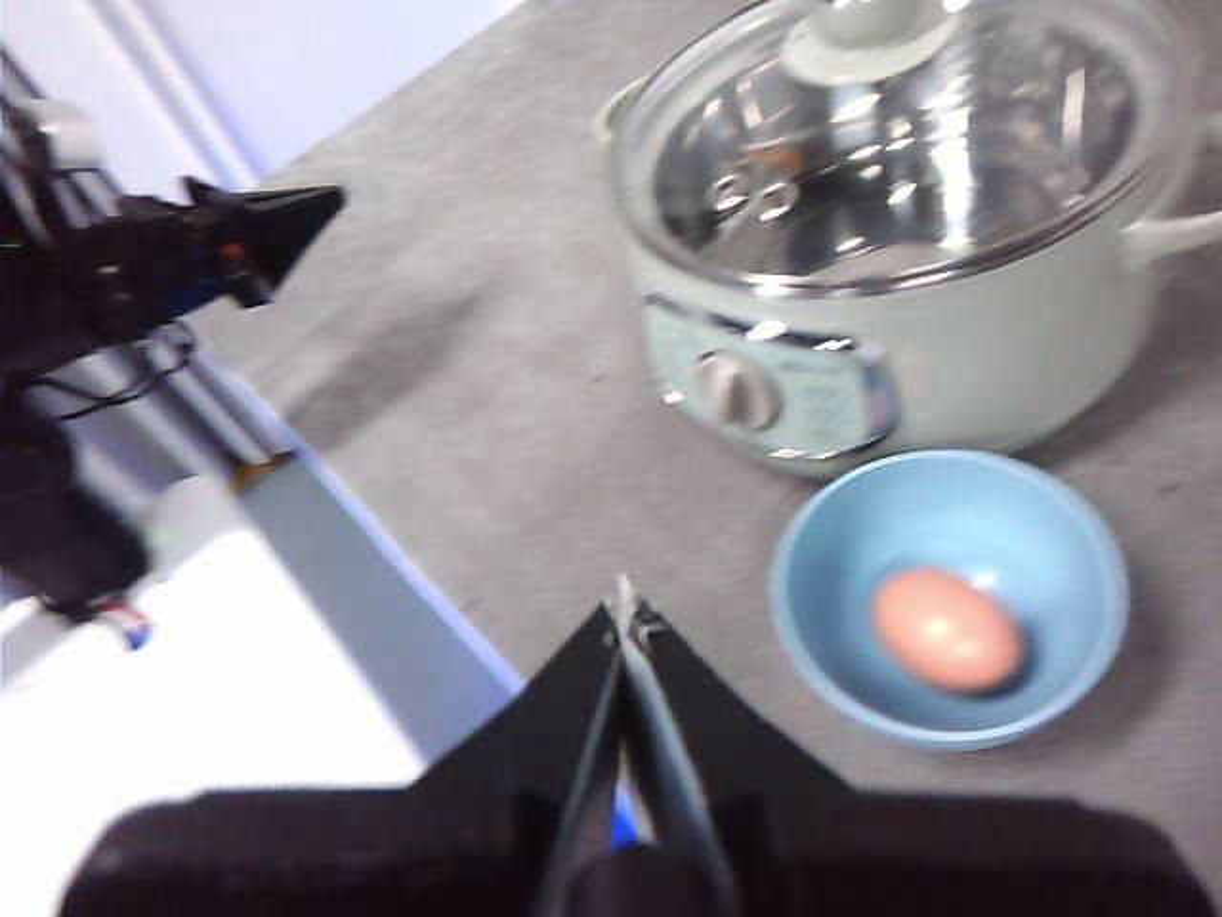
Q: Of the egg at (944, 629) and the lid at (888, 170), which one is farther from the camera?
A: the lid
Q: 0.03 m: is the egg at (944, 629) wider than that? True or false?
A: true
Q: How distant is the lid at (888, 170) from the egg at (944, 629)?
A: about 254 mm
